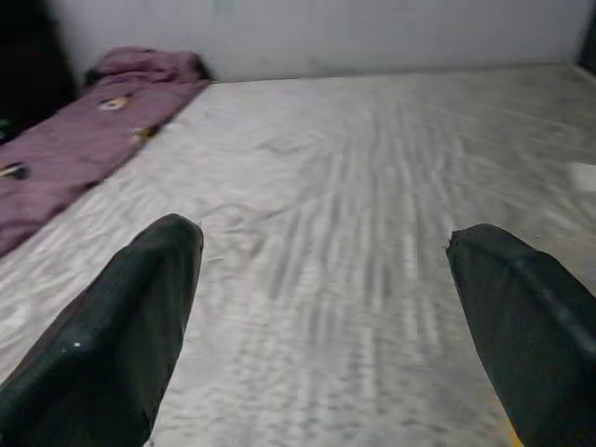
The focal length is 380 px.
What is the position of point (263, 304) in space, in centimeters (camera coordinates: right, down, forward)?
(-5.2, 12.3, 55.4)

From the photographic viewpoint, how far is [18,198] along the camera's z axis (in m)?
0.835

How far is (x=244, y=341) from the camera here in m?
0.506

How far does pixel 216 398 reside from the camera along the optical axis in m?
0.447

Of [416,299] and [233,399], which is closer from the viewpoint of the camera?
[233,399]

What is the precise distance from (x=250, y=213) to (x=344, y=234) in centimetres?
19.2

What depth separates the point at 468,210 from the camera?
0.683 meters

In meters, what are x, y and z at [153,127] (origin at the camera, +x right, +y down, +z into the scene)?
(-0.429, -0.273, 1.116)

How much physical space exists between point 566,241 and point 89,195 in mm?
949

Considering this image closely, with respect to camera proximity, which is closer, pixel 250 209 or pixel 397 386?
pixel 397 386

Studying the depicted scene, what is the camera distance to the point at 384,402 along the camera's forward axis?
1.389ft

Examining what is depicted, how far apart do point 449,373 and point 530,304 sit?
0.429 m

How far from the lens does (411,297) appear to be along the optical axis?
0.537m

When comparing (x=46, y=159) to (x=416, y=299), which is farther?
(x=46, y=159)

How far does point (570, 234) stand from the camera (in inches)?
24.20

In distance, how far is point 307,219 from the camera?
706mm

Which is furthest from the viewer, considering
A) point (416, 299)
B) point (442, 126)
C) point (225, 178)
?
point (442, 126)

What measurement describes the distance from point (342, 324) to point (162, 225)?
45.6 cm

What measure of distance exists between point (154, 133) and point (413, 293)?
2.927ft

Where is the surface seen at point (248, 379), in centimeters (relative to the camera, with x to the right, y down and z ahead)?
(-6.2, 19.5, 46.3)

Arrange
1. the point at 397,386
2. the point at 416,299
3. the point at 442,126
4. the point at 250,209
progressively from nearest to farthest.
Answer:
the point at 397,386 < the point at 416,299 < the point at 250,209 < the point at 442,126

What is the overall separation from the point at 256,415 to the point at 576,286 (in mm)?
426

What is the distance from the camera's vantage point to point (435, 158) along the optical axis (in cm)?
83.7
